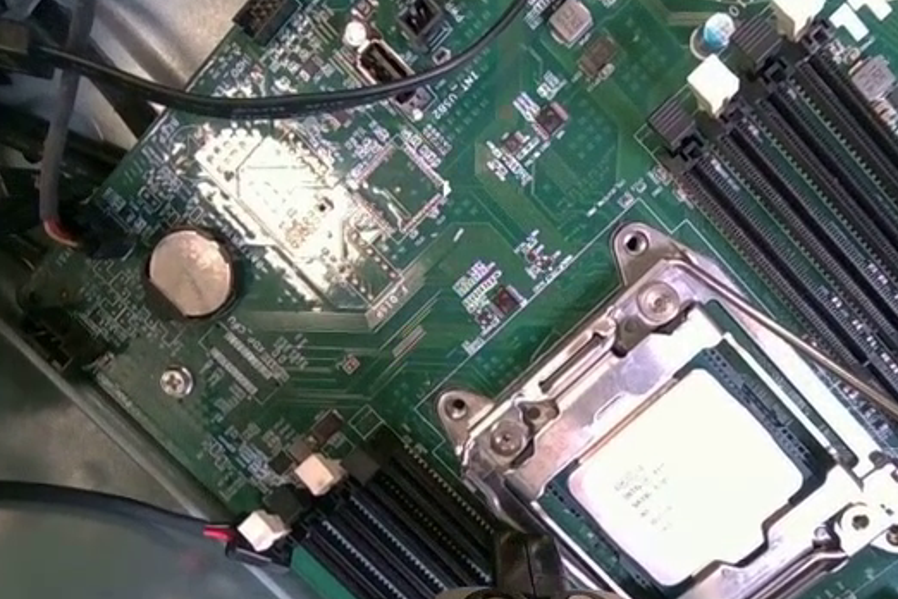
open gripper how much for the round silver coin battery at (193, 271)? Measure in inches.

It's about 0.8 in across.

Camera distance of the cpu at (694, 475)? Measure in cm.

Estimated at 15.4 cm.

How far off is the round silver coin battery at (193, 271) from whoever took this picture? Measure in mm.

Depth: 157 mm.

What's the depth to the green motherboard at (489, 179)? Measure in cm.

15.2 cm.

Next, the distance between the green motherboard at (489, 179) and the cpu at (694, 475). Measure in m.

Estimated: 0.081 m.

